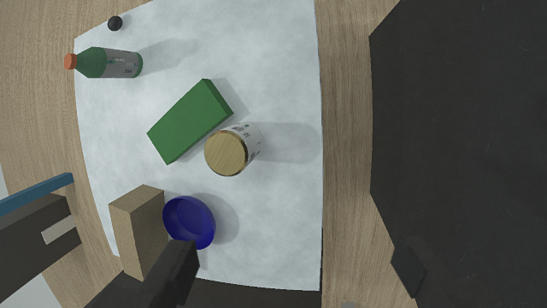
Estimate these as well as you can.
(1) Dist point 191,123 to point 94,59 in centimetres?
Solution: 23
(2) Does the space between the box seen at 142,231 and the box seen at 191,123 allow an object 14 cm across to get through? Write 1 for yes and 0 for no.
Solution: 0
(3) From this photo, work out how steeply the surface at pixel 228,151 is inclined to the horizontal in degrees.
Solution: 0
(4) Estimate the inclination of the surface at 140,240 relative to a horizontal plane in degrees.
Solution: 90
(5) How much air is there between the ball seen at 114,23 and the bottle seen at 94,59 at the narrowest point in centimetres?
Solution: 8
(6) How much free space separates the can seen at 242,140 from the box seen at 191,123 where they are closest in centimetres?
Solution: 2
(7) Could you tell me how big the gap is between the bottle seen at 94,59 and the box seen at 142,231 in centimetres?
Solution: 26
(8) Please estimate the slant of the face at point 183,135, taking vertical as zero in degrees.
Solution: 90
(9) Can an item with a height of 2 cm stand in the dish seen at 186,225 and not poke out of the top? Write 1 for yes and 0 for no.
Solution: 1
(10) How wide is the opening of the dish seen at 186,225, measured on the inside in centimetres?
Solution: 13
